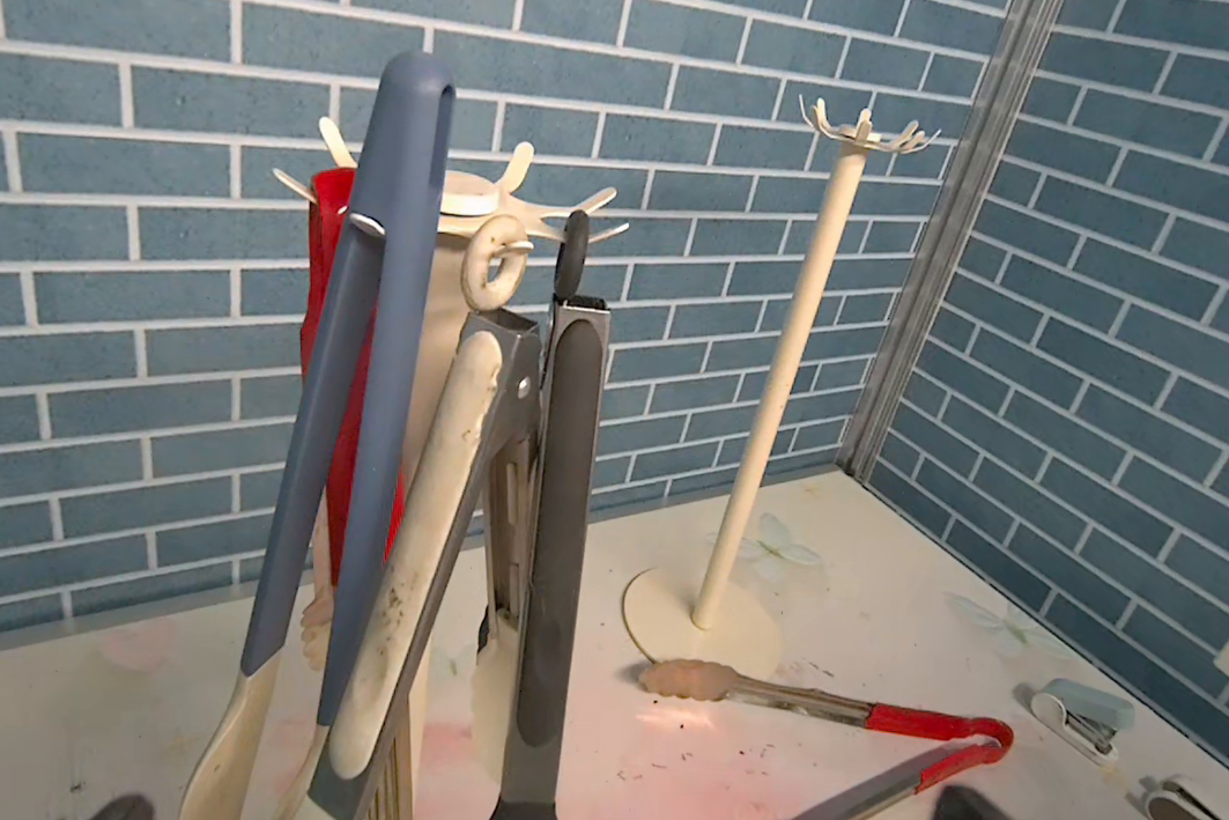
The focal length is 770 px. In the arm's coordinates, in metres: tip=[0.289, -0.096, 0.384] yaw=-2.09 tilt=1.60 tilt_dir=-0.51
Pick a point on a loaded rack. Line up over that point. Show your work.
Loaded rack: pixel (475, 202)
Going straight down, the gripper lands: below the image
Error right in the image ≈ -0.024 m
Error up in the image ≈ 0.130 m
Image right, in the arm's axes = (cos(yaw), sin(yaw)) = (cos(-2.09), sin(-2.09)) = (-0.496, -0.868)
Image up, in the arm's axes = (-sin(yaw), cos(yaw)) = (0.868, -0.496)
Move = error right × image right + error up × image up = -0.024 × (-0.496, -0.868) + 0.130 × (0.868, -0.496) = (0.125, -0.044) m
Target = tip + move = (0.289, -0.096) + (0.125, -0.044) = (0.414, -0.140) m
Length of the move = √(0.125² + (-0.044)²) = 0.133 m
Lined up to begin with (within 0.02 m)? 0.133 ≥ 0.02, so no
